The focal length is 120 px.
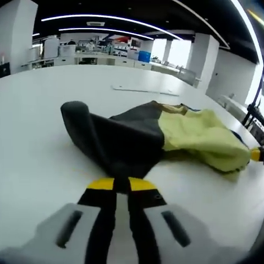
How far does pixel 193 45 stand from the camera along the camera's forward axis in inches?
121.42

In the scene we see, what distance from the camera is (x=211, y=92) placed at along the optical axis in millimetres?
3704

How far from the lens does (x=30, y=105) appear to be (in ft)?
0.696

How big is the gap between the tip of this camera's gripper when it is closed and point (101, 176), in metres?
0.023

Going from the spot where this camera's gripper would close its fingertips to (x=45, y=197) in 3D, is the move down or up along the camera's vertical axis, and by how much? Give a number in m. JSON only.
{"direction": "down", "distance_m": 0.027}

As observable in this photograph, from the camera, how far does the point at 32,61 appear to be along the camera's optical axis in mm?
1308

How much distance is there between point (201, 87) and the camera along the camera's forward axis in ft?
11.324

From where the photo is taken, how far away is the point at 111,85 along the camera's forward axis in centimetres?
39.7

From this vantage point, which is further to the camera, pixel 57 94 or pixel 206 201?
pixel 57 94

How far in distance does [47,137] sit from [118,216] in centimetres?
16.1

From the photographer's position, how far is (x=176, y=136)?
0.653ft

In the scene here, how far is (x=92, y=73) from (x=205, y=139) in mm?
589

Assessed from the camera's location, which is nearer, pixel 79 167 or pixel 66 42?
pixel 79 167

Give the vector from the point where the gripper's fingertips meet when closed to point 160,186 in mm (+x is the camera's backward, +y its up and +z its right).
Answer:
(-11, -23, 53)

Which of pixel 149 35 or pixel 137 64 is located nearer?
pixel 137 64

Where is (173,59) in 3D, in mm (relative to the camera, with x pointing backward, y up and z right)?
(-4473, 3383, 2032)

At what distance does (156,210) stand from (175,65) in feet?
18.578

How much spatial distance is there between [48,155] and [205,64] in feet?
14.637

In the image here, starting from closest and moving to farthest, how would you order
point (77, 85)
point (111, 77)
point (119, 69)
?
1. point (77, 85)
2. point (111, 77)
3. point (119, 69)

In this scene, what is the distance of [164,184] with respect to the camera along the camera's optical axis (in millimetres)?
138

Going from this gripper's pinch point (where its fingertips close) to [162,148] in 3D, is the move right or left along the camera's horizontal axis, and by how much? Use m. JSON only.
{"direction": "right", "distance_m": 0.060}

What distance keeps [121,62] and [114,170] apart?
91.78 inches

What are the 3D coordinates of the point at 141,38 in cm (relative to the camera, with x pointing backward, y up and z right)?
(-485.0, 511.2, 67.9)

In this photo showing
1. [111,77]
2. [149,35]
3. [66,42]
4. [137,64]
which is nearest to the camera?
[111,77]

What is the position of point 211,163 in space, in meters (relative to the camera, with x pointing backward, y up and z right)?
(-0.171, -0.058, 0.149)

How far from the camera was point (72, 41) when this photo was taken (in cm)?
373.8

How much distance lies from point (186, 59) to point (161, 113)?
5.168m
